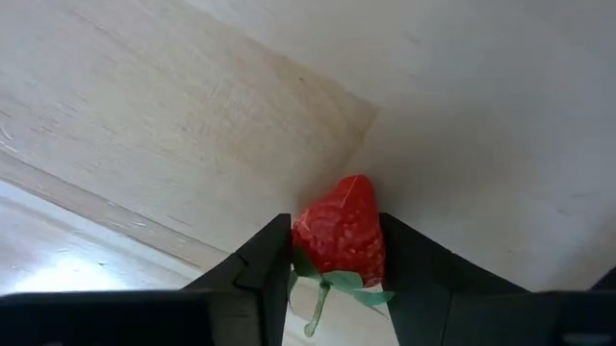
Euclidean distance pixel (139, 30) to the strawberry at (339, 231):
3.4 in.
lens-to-strawberry at (339, 231) distance:
3.5 in.
depth at pixel (326, 165):
4.2 in.
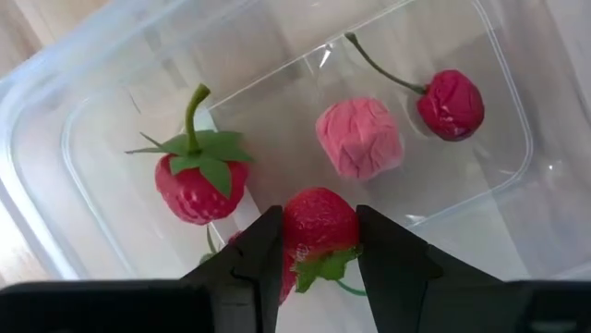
Euclidean distance the leafy strawberry at (199, 188) to the pink ball at (359, 139):
2.4 in.
lens-to-pink ball at (359, 139) distance:
4.2 in.
depth at the red strawberry at (319, 220):
3.7 in.
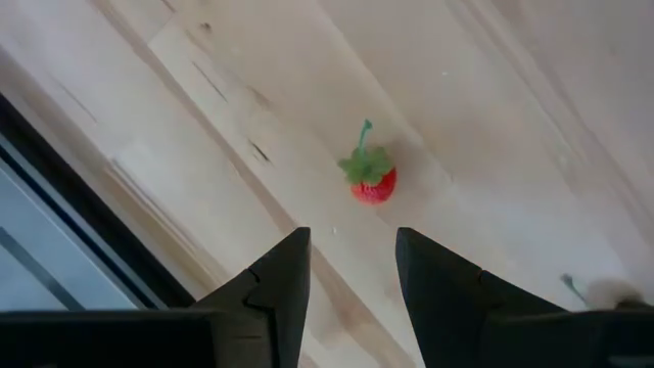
Euclidean distance pixel (103, 195) to the strawberry at (373, 181):
6.9 in.
lens-to-pixel (439, 242) distance:
7.6 in.
depth at the strawberry at (373, 181):
6.8 in.
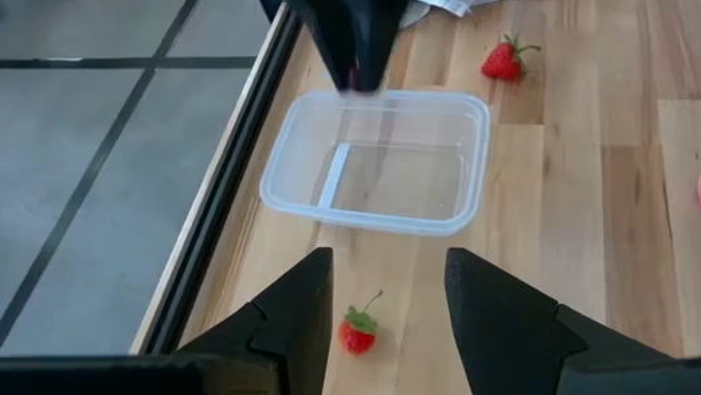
Euclidean distance the strawberry at (355, 332) to the tub at (382, 163):
6.1 in.
lens-to-strawberry at (355, 332) distance:
12.4 in.
depth at pixel (15, 187):
73.6 in.
